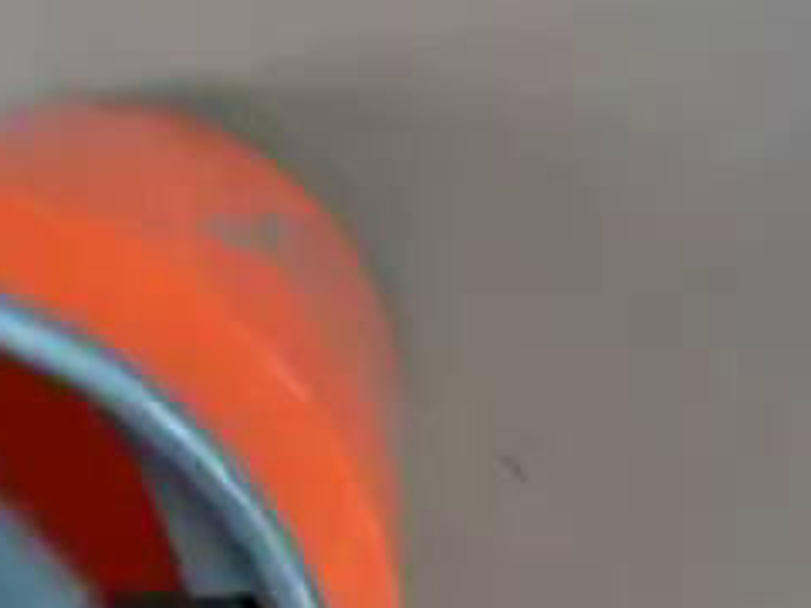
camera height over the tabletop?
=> 15.5 in
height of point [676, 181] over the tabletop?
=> 0.0 in
